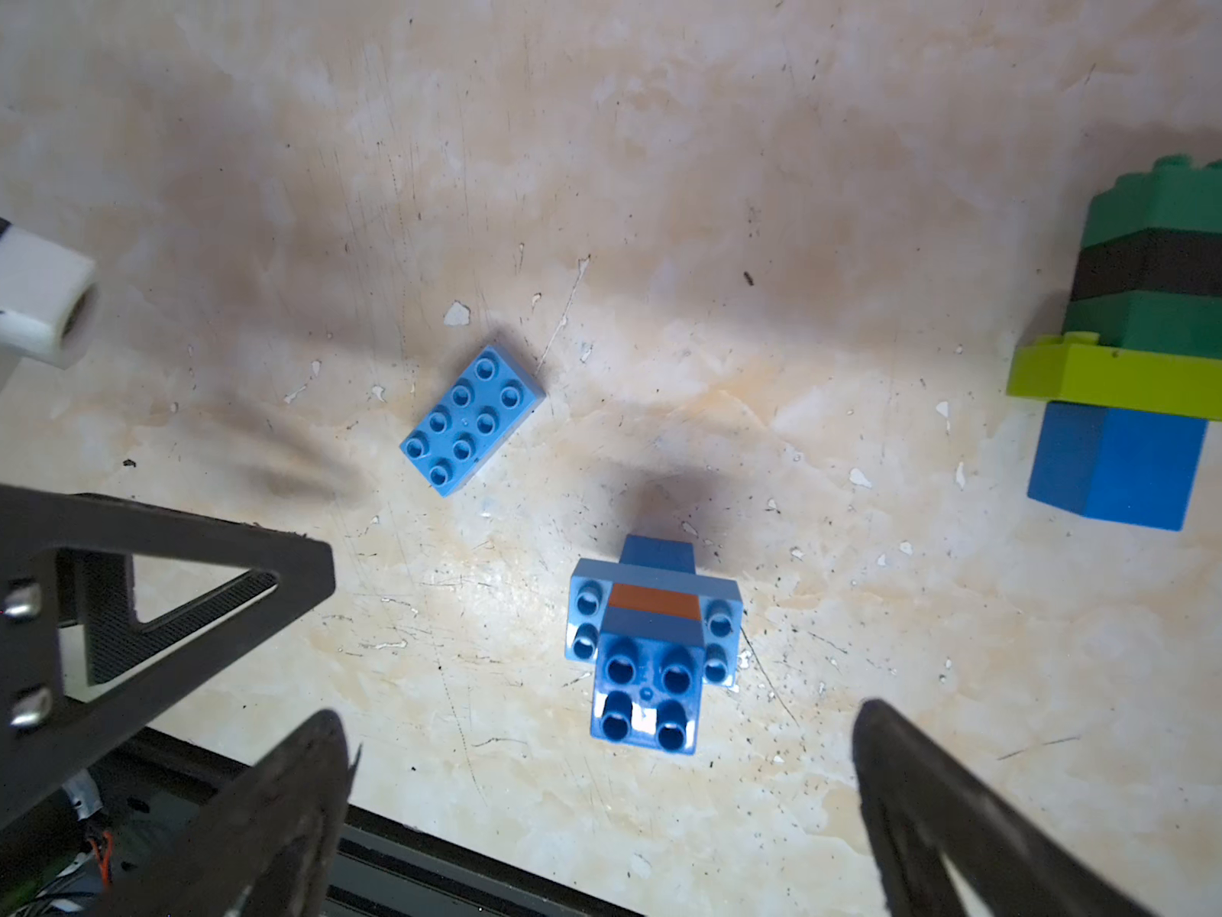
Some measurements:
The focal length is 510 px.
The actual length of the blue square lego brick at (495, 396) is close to 66 millimetres.
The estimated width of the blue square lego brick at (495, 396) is 33 millimetres.
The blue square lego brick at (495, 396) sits 231 millimetres from the camera.
